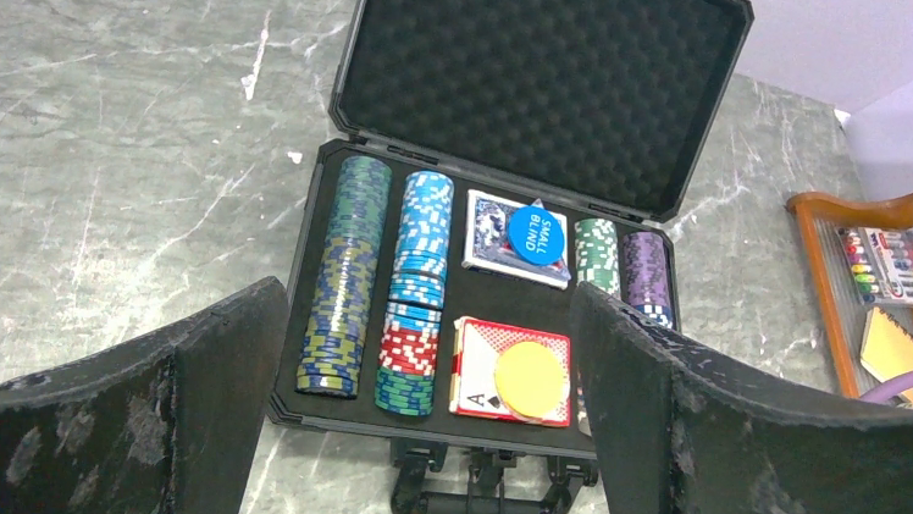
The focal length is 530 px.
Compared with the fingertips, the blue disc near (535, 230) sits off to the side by 2.8 in right.
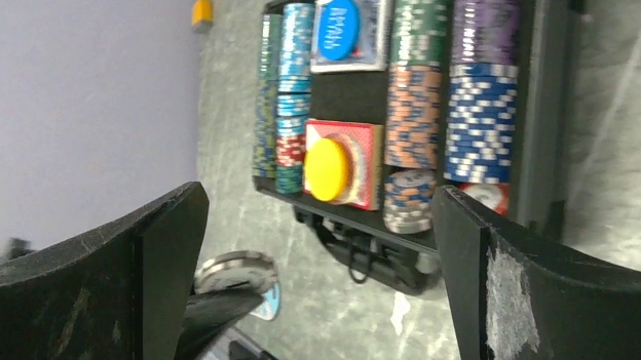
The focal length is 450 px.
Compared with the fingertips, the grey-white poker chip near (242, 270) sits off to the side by 1.6 in left.
